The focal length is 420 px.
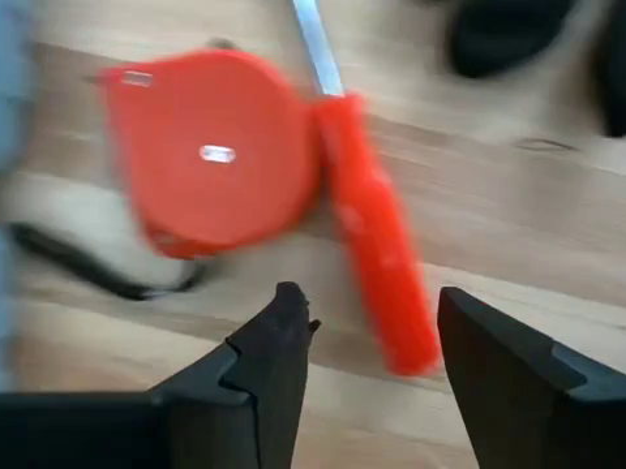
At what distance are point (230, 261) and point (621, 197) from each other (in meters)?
0.14

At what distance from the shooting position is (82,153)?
5.95 inches

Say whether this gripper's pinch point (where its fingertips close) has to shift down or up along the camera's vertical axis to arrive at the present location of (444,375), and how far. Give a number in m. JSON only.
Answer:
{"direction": "down", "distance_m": 0.031}

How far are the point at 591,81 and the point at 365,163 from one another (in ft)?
0.27

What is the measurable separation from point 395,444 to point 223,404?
11.7 centimetres

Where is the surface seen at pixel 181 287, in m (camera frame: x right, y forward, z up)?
(-0.045, 0.152, -0.018)

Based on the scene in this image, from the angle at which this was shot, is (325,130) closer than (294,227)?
Yes

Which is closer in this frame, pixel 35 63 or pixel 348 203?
pixel 348 203

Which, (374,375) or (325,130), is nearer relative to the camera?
(325,130)

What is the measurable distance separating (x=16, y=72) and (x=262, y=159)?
0.09 meters

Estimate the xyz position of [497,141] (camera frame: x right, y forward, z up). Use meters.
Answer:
(0.062, 0.139, 0.031)

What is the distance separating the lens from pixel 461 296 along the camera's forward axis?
97 mm

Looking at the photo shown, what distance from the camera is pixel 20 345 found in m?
0.16

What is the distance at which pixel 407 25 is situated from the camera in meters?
0.14

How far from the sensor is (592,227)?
0.452ft

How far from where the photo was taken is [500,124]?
0.14 m

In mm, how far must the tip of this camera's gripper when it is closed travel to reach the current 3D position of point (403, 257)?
25

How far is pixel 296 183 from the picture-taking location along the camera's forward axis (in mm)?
125

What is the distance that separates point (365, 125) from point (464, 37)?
0.04 metres

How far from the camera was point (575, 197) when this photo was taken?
5.43 inches

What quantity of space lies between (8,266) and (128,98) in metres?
0.08

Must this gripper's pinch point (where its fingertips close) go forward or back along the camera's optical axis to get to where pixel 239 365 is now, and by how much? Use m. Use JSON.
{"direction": "back", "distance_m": 0.042}

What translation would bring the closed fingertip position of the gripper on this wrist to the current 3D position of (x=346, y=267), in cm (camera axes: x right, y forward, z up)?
(-0.6, 3.8, 0.8)

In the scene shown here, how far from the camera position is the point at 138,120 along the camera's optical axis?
128mm

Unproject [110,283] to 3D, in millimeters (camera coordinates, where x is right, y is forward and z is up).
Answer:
(-70, 152, -17)
